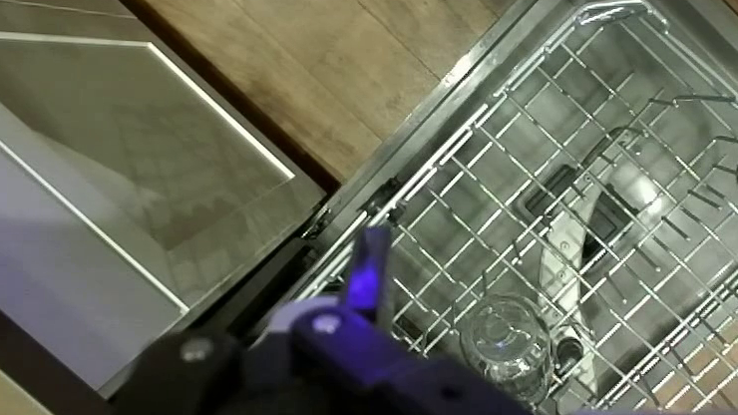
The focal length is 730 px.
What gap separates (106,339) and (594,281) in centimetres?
49.5

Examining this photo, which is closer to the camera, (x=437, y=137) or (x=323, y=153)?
(x=437, y=137)

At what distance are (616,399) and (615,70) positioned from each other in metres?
0.486

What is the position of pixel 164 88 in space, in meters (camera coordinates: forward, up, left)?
(1.167, 0.184, 0.310)

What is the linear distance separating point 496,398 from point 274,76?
4.268ft

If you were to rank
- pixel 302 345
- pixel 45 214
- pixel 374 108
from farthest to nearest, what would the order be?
pixel 374 108 → pixel 45 214 → pixel 302 345

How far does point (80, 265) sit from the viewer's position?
2.206 ft

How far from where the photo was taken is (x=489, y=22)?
1278mm

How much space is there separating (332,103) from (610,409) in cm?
77.9

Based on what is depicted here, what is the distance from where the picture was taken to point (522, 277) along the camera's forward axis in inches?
29.23

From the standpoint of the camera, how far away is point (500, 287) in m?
0.766

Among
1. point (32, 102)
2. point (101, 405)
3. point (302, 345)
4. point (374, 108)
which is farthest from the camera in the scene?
point (374, 108)

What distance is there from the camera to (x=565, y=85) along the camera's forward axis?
1.031 meters

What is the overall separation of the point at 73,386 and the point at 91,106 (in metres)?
0.515

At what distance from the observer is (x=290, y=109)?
1.359m

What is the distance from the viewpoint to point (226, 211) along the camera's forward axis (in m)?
0.986

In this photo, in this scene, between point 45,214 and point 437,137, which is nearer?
point 45,214

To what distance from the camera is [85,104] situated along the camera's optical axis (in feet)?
3.027

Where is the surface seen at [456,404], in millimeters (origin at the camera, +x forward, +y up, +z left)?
(90, -24, -11)

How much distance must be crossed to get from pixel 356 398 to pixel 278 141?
1290 mm

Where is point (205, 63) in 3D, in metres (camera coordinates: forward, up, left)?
(1.364, 0.262, 0.291)

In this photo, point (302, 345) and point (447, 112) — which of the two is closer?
point (302, 345)

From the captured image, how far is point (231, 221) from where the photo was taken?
0.975 m
